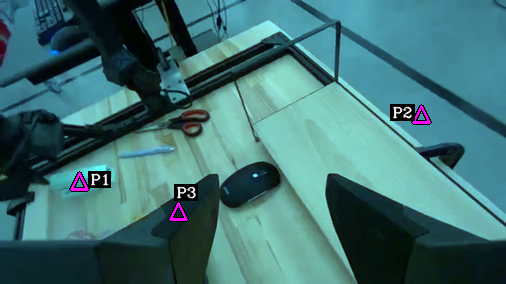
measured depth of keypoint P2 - 148.2 cm
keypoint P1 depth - 53.8 cm
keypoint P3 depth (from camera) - 7.1 cm
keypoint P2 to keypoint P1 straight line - 166.7 cm
